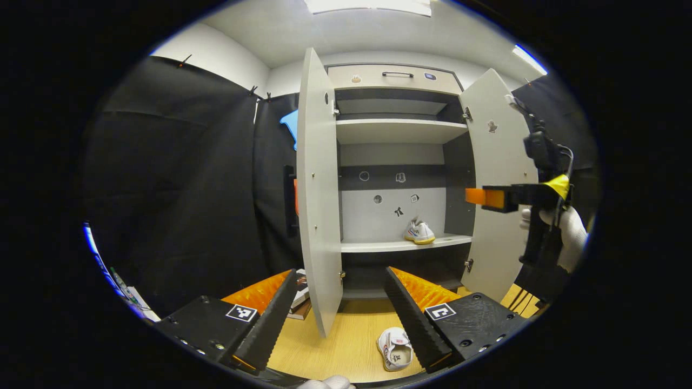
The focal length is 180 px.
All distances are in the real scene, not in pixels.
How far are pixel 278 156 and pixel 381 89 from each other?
0.74 metres

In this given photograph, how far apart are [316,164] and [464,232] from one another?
1.890ft

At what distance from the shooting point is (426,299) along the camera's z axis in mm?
87

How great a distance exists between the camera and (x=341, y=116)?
674mm

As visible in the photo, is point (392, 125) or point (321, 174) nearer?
point (321, 174)

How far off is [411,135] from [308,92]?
472 mm

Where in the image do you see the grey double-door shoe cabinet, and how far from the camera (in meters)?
(315, 188), 0.271 meters

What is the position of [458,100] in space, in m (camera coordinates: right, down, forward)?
(0.423, -0.414, 0.436)

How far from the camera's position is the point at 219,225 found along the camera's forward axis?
666 mm

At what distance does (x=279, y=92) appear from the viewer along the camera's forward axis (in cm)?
114.2

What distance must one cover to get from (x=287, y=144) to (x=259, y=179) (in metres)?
0.30

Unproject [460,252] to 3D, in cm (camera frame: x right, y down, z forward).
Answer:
(42.8, 22.4, 50.4)

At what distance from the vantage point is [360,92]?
48.4 cm

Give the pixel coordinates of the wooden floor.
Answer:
(335, 346)

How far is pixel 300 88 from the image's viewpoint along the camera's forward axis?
0.22 meters

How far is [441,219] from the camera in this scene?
695mm

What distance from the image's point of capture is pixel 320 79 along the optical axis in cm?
29.6

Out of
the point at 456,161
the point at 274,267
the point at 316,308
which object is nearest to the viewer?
the point at 316,308

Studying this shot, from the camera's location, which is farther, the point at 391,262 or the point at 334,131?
the point at 391,262
